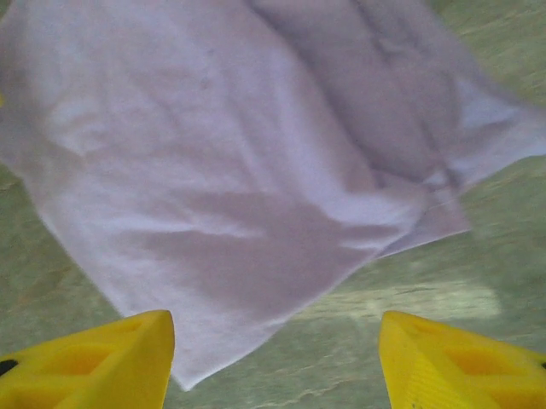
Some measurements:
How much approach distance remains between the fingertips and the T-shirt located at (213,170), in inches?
5.0 in.
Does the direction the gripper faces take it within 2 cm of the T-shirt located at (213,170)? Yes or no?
No.
